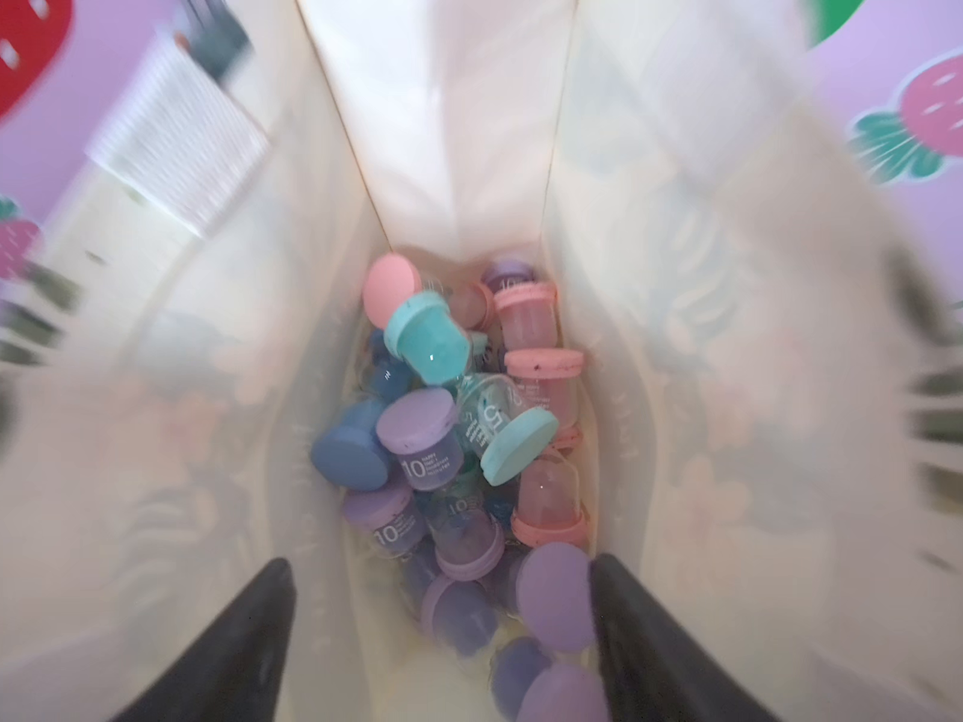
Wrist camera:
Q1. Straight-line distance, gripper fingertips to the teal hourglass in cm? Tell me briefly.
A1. 13.8 centimeters in a straight line.

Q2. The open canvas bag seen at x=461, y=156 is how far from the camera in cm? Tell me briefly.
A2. It's roughly 20.0 centimeters from the lens.

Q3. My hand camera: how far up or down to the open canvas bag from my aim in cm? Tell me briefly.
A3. Should be 8.0 centimeters up.

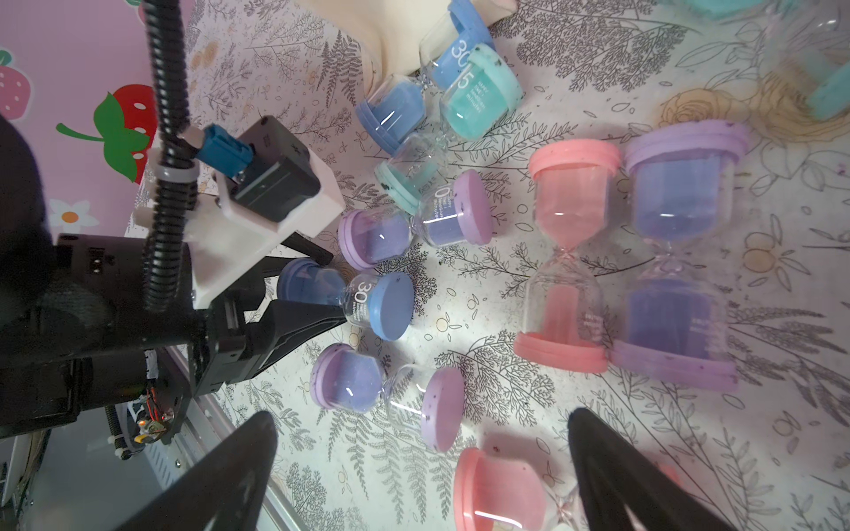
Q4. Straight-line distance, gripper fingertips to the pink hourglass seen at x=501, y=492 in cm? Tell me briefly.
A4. 9.2 centimeters in a straight line.

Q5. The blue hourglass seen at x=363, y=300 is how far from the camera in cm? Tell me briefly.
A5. It's roughly 20.5 centimeters from the lens.

